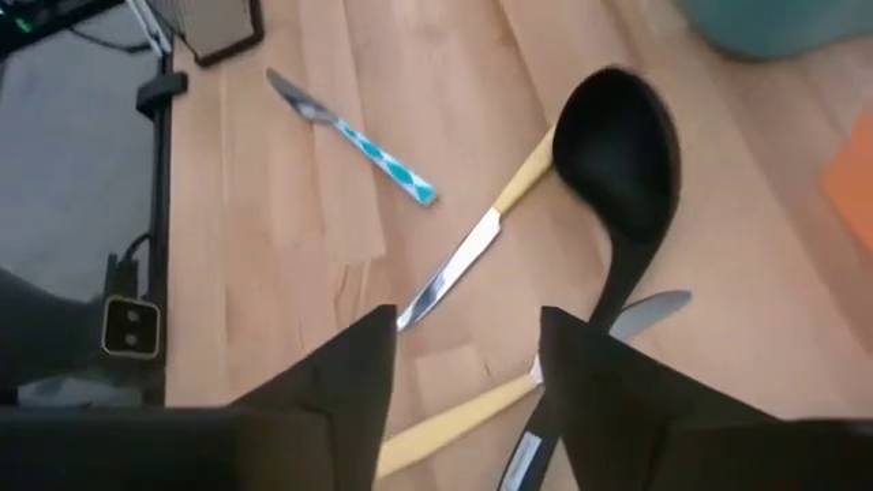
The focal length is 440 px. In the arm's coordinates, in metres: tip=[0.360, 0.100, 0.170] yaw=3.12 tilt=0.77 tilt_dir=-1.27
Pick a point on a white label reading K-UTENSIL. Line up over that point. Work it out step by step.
White label reading K-UTENSIL: at (528, 443)
Going straight down, the gripper lands at: (533, 377)
Error right in the picture: about -0.003 m
Error up in the picture: about -0.036 m
Picture right, in the arm's axes = (cos(yaw), sin(yaw)) = (cos(3.12), sin(3.12)) = (-1.000, 0.022)
Picture up, in the arm's axes = (-sin(yaw), cos(yaw)) = (-0.022, -1.000)
Move = error right * picture right + error up * picture up = -0.003 * (-1.000, 0.022) + (-0.036) * (-0.022, -1.000) = (0.004, 0.036) m
Goal = tip + move = (0.360, 0.100) + (0.004, 0.036) = (0.364, 0.136) m
Length of the move = sqrt(0.004^2 + 0.036^2) = 0.036 m
Lined up already (within 0.02 m)? 0.036 >= 0.02, so no
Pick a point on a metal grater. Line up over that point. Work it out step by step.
Metal grater: at (216, 25)
Going straight down, the gripper lands at: (533, 377)
Error right in the picture: about -0.270 m
Error up in the picture: about 0.324 m
Picture right, in the arm's axes = (cos(yaw), sin(yaw)) = (cos(3.12), sin(3.12)) = (-1.000, 0.022)
Picture up, in the arm's axes = (-sin(yaw), cos(yaw)) = (-0.022, -1.000)
Move = error right * picture right + error up * picture up = -0.270 * (-1.000, 0.022) + 0.324 * (-0.022, -1.000) = (0.263, -0.330) m
Goal = tip + move = (0.360, 0.100) + (0.263, -0.330) = (0.623, -0.230) m
Length of the move = sqrt(0.263^2 + (-0.330)^2) = 0.422 m
Lined up already (within 0.02 m)? 0.422 >= 0.02, so no
